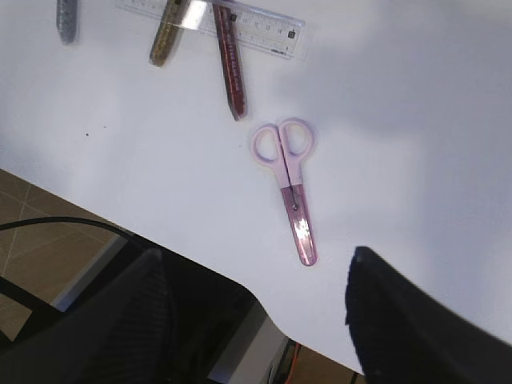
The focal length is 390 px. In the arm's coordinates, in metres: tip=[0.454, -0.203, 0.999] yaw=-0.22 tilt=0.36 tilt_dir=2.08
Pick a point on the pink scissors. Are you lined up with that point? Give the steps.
Pink scissors: pixel (286, 163)
Going straight down, the gripper lands at: (310, 167)
Offset right in the picture ≈ -0.019 m
Offset up in the picture ≈ 0.003 m
Picture right, in the arm's axes = (cos(yaw), sin(yaw)) = (cos(-0.22), sin(-0.22)) = (0.976, -0.218)
Picture up, in the arm's axes = (-sin(yaw), cos(yaw)) = (0.218, 0.976)
Move = offset right × picture right + offset up × picture up = -0.019 × (0.976, -0.218) + 0.003 × (0.218, 0.976) = (-0.018, 0.007) m
Goal = tip + move = (0.454, -0.203) + (-0.018, 0.007) = (0.436, -0.196) m
Length of the move = √((-0.018)² + 0.007²) = 0.019 m
Lined up (within 0.02 m)? 0.019 < 0.02, so yes
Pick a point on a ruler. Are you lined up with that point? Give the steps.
Ruler: pixel (262, 30)
Going straight down, the gripper lands at: (310, 167)
Offset right in the picture ≈ -0.043 m
Offset up in the picture ≈ 0.111 m
Picture right, in the arm's axes = (cos(yaw), sin(yaw)) = (cos(-0.22), sin(-0.22)) = (0.976, -0.218)
Picture up, in the arm's axes = (-sin(yaw), cos(yaw)) = (0.218, 0.976)
Move = offset right × picture right + offset up × picture up = -0.043 × (0.976, -0.218) + 0.111 × (0.218, 0.976) = (-0.018, 0.118) m
Goal = tip + move = (0.454, -0.203) + (-0.018, 0.118) = (0.436, -0.085) m
Length of the move = √((-0.018)² + 0.118²) = 0.119 m
Lined up (within 0.02 m)? 0.119 ≥ 0.02, so no
